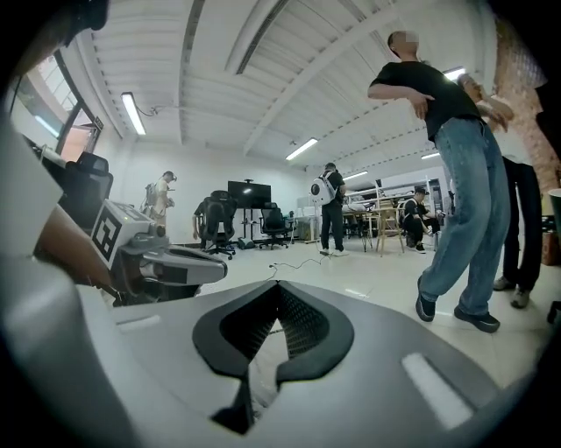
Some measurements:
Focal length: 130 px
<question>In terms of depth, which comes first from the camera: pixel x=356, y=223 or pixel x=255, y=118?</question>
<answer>Pixel x=255, y=118.</answer>
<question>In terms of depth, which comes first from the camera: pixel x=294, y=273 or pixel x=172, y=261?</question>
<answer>Pixel x=172, y=261.</answer>
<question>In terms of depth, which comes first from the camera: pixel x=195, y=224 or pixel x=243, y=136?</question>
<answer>Pixel x=195, y=224.</answer>
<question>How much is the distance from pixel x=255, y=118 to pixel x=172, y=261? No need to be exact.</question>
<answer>Around 11 ft.</answer>
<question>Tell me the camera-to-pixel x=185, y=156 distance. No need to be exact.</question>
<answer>Around 10 ft.</answer>
